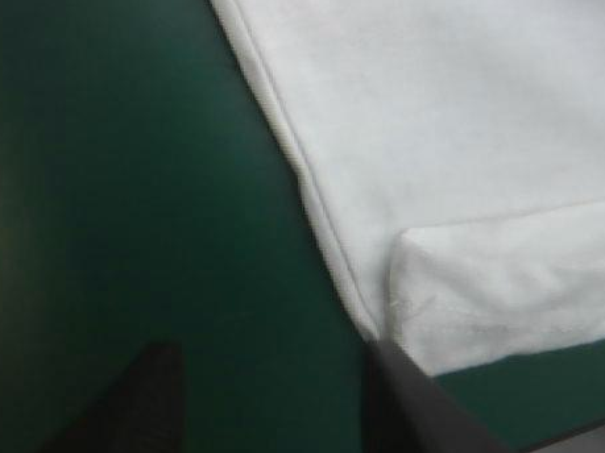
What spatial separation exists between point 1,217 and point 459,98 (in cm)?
11.3

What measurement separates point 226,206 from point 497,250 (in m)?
0.07

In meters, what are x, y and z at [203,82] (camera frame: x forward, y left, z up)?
(0.149, 0.023, 0.033)

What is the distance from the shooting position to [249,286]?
0.16m

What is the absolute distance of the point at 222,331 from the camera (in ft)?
0.54

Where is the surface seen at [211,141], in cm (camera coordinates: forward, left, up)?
(15.2, 2.1, 2.0)

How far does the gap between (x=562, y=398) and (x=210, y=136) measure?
4.81 inches

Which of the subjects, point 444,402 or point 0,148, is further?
point 0,148

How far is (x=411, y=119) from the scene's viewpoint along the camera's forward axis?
0.531 feet

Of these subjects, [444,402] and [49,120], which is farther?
[49,120]

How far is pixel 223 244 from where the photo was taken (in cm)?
15.8

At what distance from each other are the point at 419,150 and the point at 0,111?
0.324ft

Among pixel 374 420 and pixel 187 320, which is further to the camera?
pixel 187 320

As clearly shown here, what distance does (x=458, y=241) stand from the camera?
169mm

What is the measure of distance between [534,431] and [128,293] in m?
0.12

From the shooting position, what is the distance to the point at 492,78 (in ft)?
0.53

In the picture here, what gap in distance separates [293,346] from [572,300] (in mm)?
76

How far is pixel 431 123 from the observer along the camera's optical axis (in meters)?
0.16

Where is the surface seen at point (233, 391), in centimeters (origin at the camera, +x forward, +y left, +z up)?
(16.7, 1.8, -4.2)

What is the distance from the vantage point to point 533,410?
0.19 m

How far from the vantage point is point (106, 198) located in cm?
15.2
